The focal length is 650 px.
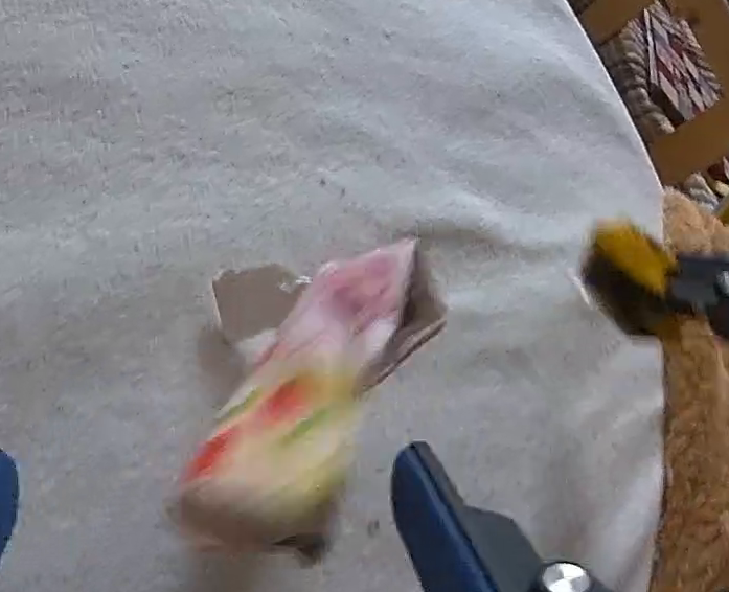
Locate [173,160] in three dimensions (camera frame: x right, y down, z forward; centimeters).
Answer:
(-6.2, -4.5, 20.3)

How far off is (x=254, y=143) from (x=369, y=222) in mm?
51

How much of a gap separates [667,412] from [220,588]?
24.8 centimetres

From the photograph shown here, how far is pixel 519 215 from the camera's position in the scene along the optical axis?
0.292 metres

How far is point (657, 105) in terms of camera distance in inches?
22.11

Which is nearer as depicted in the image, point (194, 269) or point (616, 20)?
point (194, 269)

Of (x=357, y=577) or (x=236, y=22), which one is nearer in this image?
(x=357, y=577)

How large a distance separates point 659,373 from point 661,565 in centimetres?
9.9

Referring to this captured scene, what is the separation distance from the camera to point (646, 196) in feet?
1.235

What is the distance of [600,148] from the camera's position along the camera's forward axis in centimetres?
36.3

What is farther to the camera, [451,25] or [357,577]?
[451,25]

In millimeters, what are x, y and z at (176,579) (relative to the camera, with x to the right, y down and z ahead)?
(-48, 78, 158)

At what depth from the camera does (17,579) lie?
135 mm

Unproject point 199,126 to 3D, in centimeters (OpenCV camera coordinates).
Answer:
(-5.6, -6.0, 21.4)

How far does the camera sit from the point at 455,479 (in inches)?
8.70

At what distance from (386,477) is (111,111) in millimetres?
152

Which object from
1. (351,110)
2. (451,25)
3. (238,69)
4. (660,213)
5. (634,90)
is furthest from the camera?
(634,90)

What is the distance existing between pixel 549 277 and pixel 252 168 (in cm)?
14.7

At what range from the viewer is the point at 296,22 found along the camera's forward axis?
260 millimetres

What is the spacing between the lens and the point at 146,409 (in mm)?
171

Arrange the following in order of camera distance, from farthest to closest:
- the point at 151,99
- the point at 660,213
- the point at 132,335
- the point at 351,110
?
1. the point at 660,213
2. the point at 351,110
3. the point at 151,99
4. the point at 132,335

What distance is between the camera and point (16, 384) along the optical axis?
15.2 cm

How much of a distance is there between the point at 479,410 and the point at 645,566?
130mm
